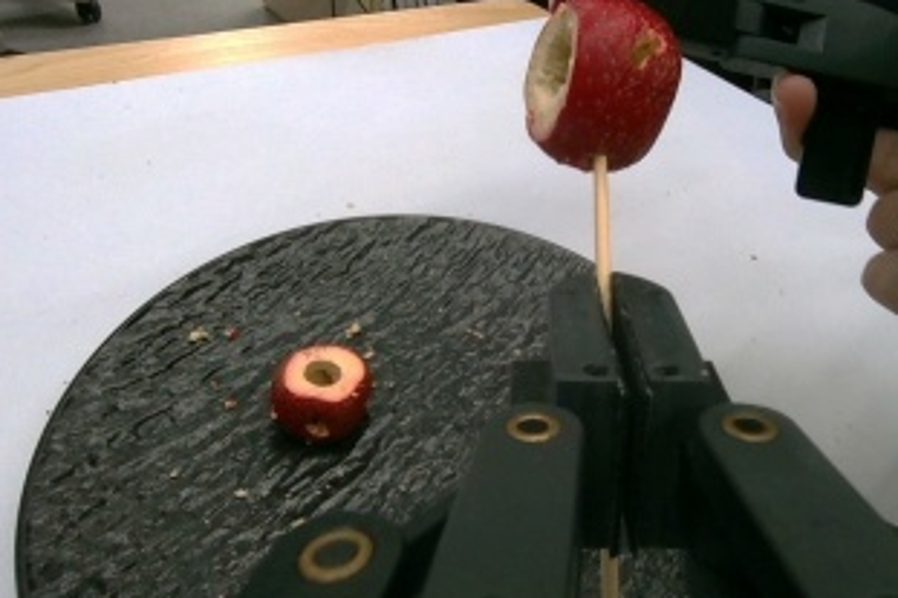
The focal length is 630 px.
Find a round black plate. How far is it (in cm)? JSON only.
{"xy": [145, 495], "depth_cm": 17.0}
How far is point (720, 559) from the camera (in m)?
0.07
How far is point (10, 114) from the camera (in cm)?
30.9
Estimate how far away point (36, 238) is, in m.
0.25
